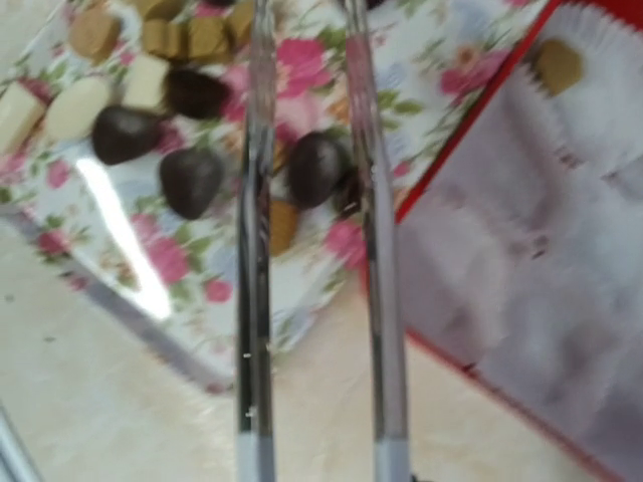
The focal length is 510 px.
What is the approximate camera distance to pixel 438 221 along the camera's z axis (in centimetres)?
23.9

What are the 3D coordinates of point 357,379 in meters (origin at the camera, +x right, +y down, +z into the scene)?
(0.020, 0.067, 0.244)

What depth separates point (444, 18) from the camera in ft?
0.81

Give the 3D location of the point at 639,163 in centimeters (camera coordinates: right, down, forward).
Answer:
(15.2, -3.7, 21.6)

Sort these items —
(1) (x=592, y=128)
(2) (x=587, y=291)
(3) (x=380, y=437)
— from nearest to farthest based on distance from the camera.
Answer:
(3) (x=380, y=437)
(2) (x=587, y=291)
(1) (x=592, y=128)

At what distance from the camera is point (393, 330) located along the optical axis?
0.09 meters

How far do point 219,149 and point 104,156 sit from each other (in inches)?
2.21

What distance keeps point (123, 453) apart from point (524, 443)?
8.18 inches

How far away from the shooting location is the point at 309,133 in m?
0.23

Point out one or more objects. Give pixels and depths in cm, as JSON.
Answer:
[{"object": "dark sweet", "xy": [316, 167], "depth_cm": 22.6}]

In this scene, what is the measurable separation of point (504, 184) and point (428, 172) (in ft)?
0.22

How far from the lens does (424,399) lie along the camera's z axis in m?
0.24

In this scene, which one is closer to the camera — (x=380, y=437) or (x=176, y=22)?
(x=380, y=437)

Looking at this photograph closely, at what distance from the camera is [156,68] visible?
23.2cm

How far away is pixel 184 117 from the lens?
253mm

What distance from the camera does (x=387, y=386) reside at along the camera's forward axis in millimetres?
82

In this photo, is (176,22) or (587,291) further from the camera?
(176,22)
